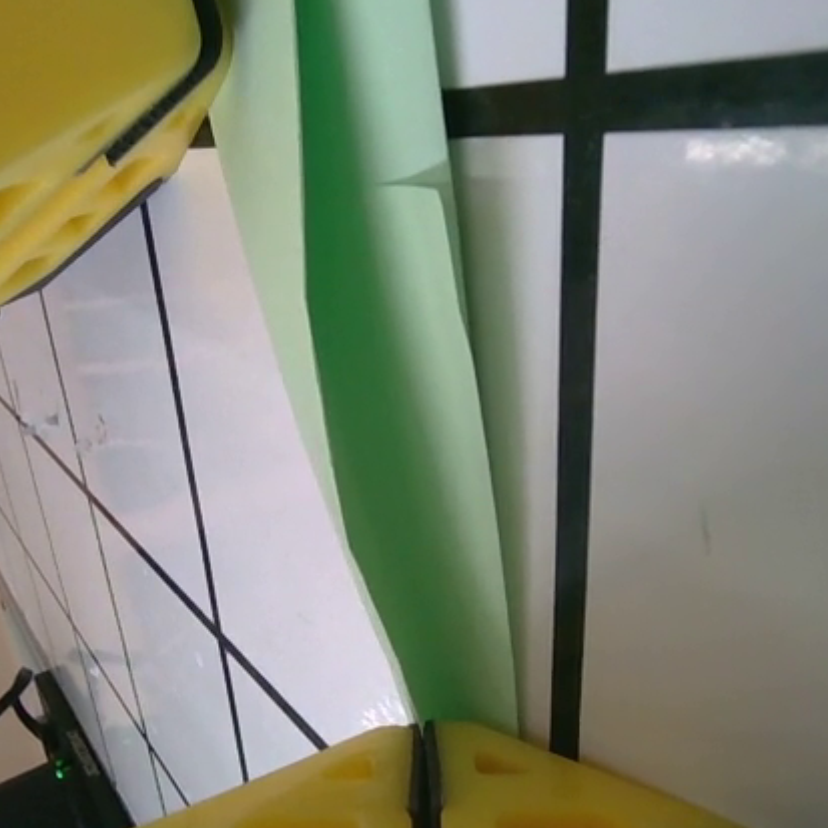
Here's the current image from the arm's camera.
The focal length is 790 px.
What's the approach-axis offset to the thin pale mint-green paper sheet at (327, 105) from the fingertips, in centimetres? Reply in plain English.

In the gripper's forward direction, the gap from the tips to the thin pale mint-green paper sheet at (327, 105) measures 1.4 cm.

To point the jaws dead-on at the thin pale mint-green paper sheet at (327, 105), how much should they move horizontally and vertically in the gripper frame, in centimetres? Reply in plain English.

Aligning the claw with the thin pale mint-green paper sheet at (327, 105) in the gripper's own frame takes 1.0 cm to the left and 7.0 cm up.

